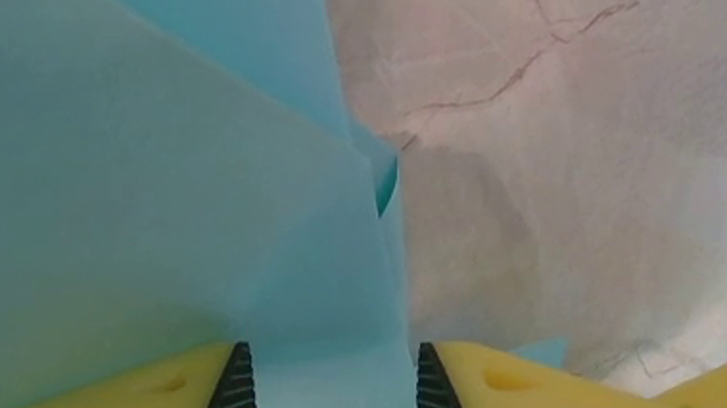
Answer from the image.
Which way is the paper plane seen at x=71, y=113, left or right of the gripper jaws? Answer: Left
